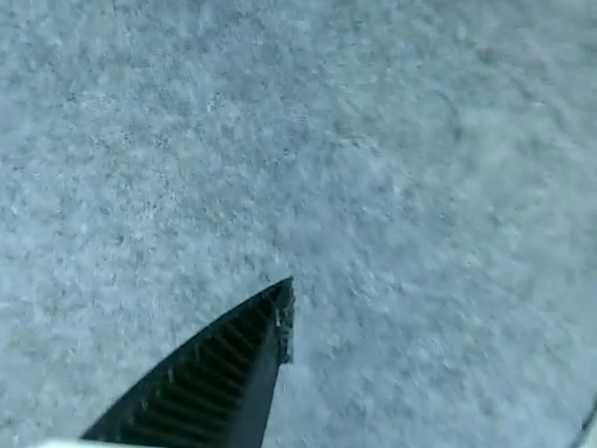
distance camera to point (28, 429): 218mm
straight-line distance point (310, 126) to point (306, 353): 82mm
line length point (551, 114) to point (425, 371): 97mm
